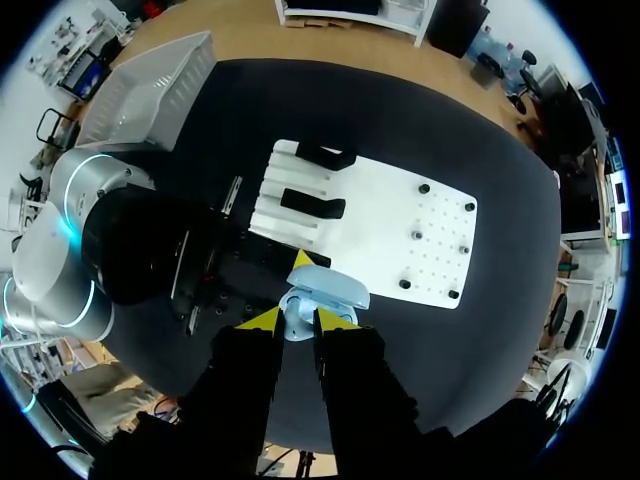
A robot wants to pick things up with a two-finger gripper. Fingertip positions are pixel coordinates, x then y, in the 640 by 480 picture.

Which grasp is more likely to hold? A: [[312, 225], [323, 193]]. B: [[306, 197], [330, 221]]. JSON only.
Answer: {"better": "A", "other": "too_narrow"}

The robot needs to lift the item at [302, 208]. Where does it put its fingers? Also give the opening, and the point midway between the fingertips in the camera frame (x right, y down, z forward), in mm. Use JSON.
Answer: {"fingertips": [[307, 225], [317, 189]], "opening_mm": 43, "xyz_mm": [6, -30, 239]}

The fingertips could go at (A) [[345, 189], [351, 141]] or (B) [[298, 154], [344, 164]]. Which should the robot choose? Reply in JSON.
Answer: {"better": "A", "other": "finger_hits_object"}

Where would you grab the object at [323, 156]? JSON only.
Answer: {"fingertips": [[321, 176], [329, 145]]}

